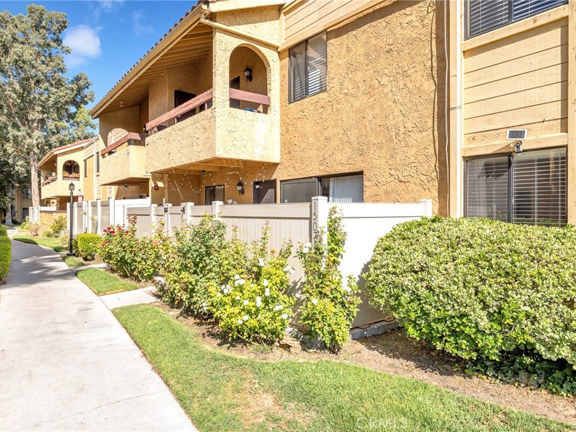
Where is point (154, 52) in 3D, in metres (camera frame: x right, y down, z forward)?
(-4.05, -4.99, 10.97)

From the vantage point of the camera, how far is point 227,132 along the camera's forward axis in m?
9.13

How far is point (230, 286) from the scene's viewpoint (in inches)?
215

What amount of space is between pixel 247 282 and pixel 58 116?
3894 cm

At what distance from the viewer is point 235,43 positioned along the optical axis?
30.9ft

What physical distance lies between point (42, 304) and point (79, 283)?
2.24 meters

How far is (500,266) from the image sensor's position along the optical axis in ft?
13.6

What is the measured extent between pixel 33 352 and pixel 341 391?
445 cm

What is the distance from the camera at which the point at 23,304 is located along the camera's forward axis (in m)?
7.69

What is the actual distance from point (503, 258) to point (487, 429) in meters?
1.89

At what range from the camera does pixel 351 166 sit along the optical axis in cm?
829

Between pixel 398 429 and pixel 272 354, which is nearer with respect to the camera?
pixel 398 429

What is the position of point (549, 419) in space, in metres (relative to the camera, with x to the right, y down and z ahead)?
(2.51, 1.94, 3.39)

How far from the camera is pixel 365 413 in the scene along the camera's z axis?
3.48m

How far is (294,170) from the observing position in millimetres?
9787

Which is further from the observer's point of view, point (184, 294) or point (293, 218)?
point (184, 294)

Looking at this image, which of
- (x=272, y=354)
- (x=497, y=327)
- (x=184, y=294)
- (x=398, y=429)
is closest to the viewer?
(x=398, y=429)

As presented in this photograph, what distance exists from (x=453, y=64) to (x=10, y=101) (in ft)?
130

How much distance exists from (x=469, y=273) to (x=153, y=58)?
11.1m

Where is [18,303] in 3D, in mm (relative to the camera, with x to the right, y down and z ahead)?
(-5763, 1874, 7727)

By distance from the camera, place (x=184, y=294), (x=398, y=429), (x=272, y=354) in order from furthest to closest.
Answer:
(x=184, y=294)
(x=272, y=354)
(x=398, y=429)

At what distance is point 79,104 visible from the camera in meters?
37.5

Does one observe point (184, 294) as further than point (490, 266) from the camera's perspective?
Yes
